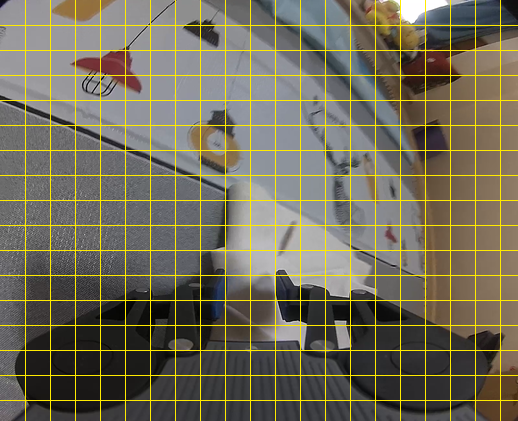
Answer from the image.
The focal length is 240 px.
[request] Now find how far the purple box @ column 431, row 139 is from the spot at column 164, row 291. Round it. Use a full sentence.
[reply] distance from the spot at column 164, row 291 to the purple box @ column 431, row 139 is roughly 1.49 meters
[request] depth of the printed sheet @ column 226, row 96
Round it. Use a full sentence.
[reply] The printed sheet @ column 226, row 96 lies at roughly 0.26 meters from the camera.
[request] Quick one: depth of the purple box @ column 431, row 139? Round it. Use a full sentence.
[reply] Seen from the camera, the purple box @ column 431, row 139 lies at a depth of 1.05 meters.
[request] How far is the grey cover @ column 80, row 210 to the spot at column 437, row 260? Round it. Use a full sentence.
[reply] The real-world distance between the grey cover @ column 80, row 210 and the spot at column 437, row 260 is approximately 1.45 meters.
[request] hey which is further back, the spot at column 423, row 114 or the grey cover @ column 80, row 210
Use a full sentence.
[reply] Between the spot at column 423, row 114 and the grey cover @ column 80, row 210, the object deeper in the scene is the spot at column 423, row 114.
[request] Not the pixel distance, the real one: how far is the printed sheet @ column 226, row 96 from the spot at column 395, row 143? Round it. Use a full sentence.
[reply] As the crow flies, the printed sheet @ column 226, row 96 to the spot at column 395, row 143 is 0.80 meters.
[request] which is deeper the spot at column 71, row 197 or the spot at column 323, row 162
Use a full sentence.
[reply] Of the spot at column 71, row 197 and the spot at column 323, row 162, the one sitting further away is the spot at column 323, row 162.
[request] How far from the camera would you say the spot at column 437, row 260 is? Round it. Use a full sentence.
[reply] The spot at column 437, row 260 has a depth from the camera of 1.02 meters.
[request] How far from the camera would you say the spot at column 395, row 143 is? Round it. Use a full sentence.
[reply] The estimated depth of the spot at column 395, row 143 from the camera is 0.79 meters.
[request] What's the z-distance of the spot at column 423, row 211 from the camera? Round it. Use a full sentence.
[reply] The range from the camera to the spot at column 423, row 211 is 0.82 meters.
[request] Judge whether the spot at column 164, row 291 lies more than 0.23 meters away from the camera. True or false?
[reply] False
